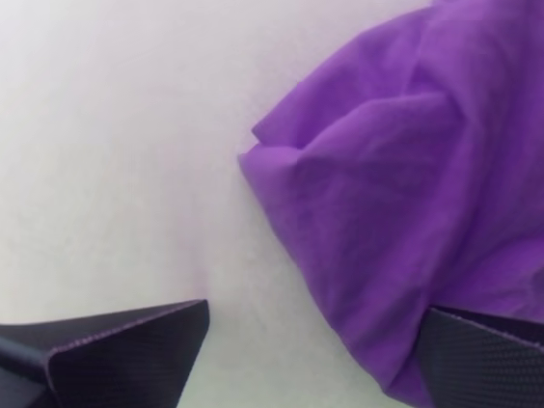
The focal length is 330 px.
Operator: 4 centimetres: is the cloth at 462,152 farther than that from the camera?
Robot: Yep.
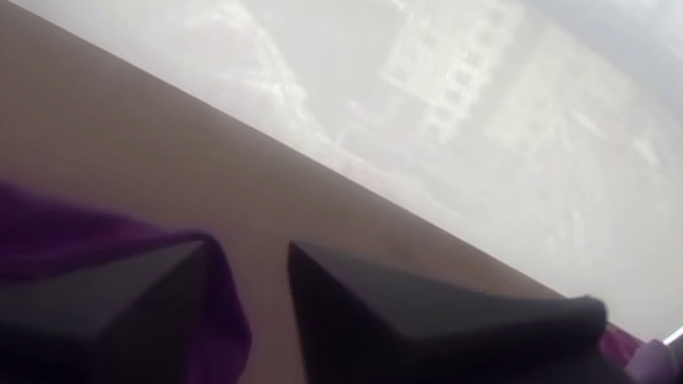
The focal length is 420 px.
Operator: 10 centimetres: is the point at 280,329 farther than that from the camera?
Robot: Yep.
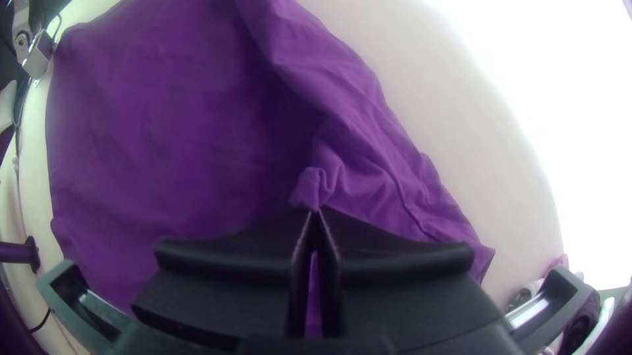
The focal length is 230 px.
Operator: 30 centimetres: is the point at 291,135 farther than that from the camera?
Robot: Nope.
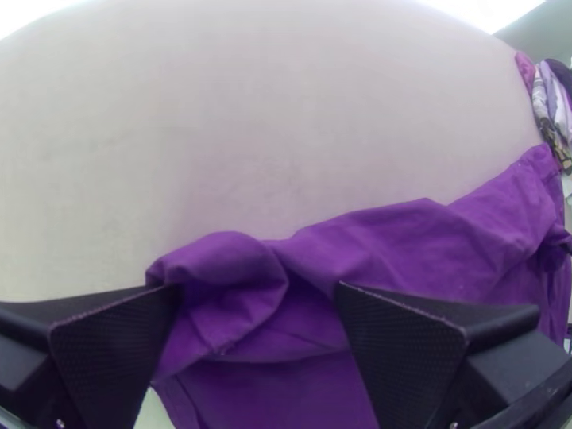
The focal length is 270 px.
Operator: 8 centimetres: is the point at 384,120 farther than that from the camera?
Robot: Yep.
